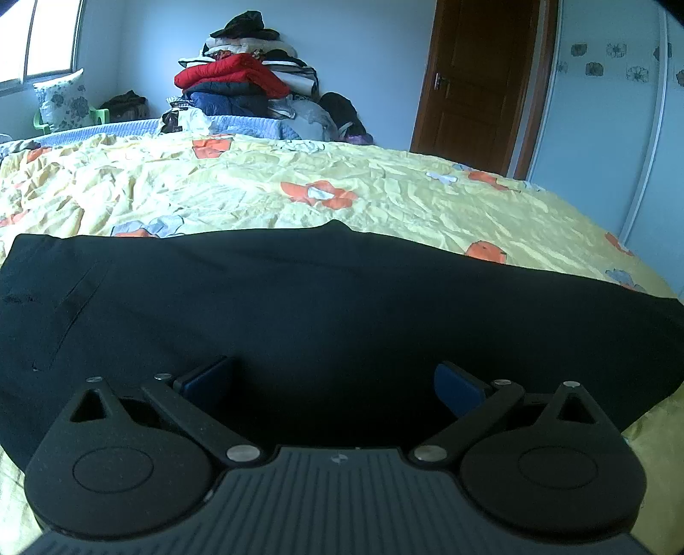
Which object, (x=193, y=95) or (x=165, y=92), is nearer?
(x=193, y=95)

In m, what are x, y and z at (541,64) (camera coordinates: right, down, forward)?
(0.991, -1.083, 1.015)

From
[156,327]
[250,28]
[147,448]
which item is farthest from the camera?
[250,28]

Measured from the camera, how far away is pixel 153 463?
4.9 centimetres

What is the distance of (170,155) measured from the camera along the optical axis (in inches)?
18.51

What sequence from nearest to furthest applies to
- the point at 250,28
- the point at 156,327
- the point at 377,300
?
the point at 156,327
the point at 377,300
the point at 250,28

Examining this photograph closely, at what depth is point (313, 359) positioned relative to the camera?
0.485 ft

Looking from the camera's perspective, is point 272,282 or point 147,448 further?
point 272,282

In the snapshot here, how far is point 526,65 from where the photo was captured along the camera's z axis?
1.696 meters

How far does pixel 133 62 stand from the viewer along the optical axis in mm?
1755

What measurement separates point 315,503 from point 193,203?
0.337m

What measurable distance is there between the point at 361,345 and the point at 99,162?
1.919 ft

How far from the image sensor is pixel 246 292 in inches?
7.08

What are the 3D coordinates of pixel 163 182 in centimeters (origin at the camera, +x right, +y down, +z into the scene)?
(-23.2, -13.9, 36.0)

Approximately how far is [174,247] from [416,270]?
6.79 inches

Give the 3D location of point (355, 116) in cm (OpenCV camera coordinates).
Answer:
(12.7, -123.5, 207.2)

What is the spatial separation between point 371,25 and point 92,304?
8.307ft

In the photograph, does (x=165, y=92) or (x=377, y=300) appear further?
(x=165, y=92)

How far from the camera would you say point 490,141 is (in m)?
2.146

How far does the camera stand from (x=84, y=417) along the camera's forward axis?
0.063 metres

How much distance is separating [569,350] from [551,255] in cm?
22.1

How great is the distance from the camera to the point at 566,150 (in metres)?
0.990

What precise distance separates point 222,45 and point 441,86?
62.55 inches
